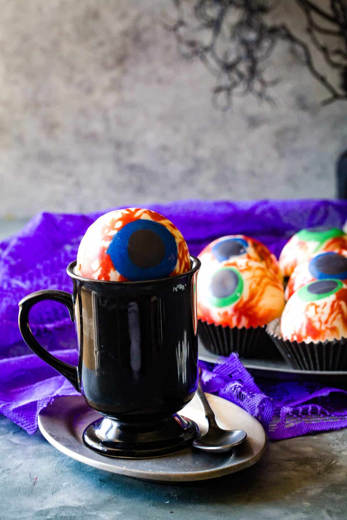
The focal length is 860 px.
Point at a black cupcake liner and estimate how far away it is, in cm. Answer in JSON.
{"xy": [236, 340], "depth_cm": 72.2}
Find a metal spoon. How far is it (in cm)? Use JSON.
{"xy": [216, 432], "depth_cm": 54.4}
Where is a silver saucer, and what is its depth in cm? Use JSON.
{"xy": [158, 468], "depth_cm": 50.7}
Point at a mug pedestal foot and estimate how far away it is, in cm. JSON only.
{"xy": [140, 437], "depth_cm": 54.0}
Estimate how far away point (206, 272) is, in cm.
76.1
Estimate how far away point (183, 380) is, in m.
0.543
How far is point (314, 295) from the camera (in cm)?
69.2
